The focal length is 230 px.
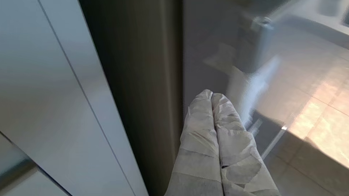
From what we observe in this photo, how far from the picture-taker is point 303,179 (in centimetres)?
115.3

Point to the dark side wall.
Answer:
(134, 70)

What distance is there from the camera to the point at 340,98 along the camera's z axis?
1.474m

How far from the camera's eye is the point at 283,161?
48.32 inches

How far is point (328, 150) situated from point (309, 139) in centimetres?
11.6

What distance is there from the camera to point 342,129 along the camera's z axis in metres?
1.330

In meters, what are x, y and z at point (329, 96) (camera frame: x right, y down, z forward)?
(1.039, -0.016, 1.495)

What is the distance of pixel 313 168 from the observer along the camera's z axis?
3.896 ft

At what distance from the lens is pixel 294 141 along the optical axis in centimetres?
130.3

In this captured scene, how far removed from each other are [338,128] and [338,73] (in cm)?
49.9

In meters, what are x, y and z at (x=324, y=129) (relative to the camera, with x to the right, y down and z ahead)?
(0.910, 0.190, 1.339)

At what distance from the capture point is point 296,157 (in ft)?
4.063

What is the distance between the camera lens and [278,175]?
117.6cm
